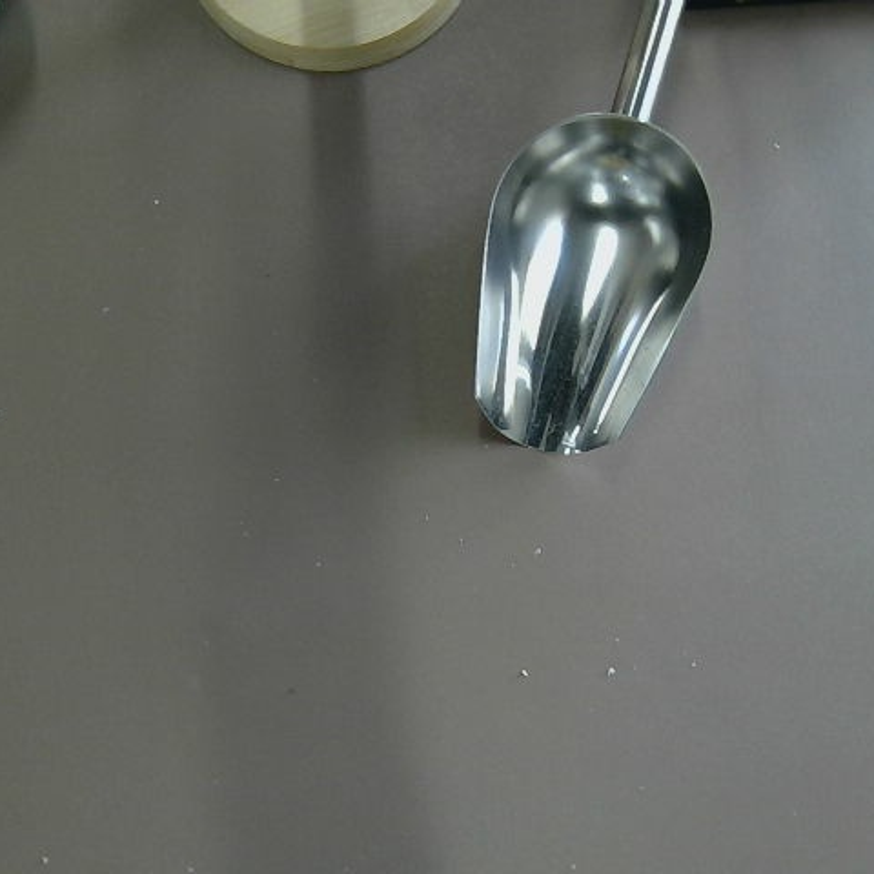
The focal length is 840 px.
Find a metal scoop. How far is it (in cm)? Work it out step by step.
Location: (599, 226)
Edge pixels: (491, 211), (708, 236)
Apparent span = √((708 - 491)² + (236 - 211)²) = 218 px
Physical span ≈ 9.6 cm
Distance from the camera = focal length · physical span / apparent span = 840 · 9.6 / 218 = 37.0 cm
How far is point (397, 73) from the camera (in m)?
0.415
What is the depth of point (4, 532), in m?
0.391
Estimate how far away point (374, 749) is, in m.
0.384
